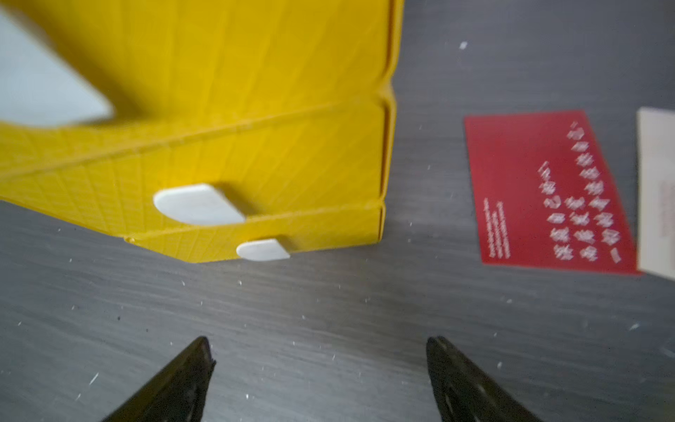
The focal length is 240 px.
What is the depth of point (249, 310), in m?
0.206
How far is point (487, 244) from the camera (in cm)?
18.6
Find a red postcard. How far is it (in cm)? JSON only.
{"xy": [549, 210], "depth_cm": 18.6}
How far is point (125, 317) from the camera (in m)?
0.231
